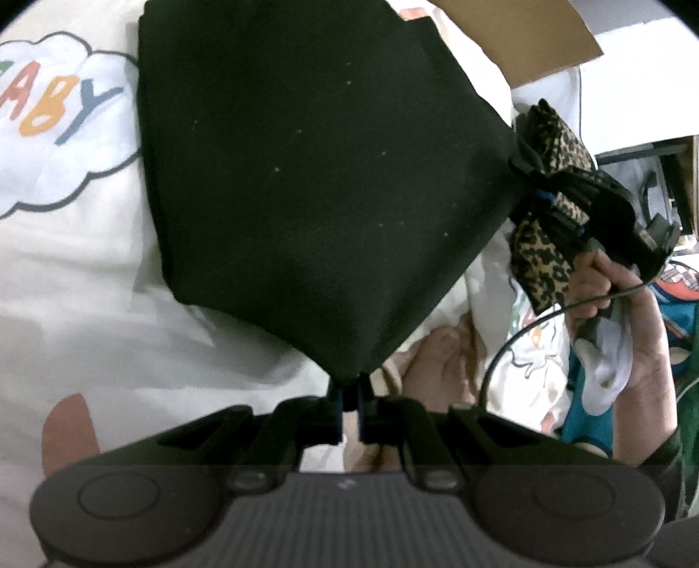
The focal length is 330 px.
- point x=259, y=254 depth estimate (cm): 15.7
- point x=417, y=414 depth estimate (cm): 8.9
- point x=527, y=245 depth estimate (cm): 31.6
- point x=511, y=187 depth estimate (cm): 27.1
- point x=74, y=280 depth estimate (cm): 12.6
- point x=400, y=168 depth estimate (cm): 20.6
